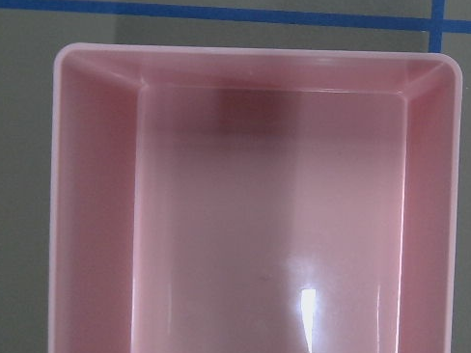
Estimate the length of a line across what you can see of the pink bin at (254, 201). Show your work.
Actual span ≈ 24.6 cm
Edge pixels: (52, 216), (454, 226)
Span in pixels = √((454 - 52)² + (226 - 216)²) = 402 px
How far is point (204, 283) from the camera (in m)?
0.373
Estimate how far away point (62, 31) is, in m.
0.375
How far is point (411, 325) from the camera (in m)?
0.342
